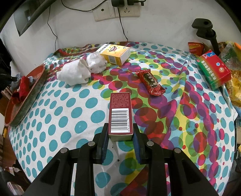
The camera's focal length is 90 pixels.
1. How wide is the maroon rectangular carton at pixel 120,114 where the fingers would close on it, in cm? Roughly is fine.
3
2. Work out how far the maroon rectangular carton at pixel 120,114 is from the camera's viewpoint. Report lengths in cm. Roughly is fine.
11
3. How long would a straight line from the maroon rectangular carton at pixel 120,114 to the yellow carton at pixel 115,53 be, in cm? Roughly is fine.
16
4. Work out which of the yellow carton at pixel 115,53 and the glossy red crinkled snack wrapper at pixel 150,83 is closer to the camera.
glossy red crinkled snack wrapper
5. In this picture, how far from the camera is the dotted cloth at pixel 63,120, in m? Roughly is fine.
0.15
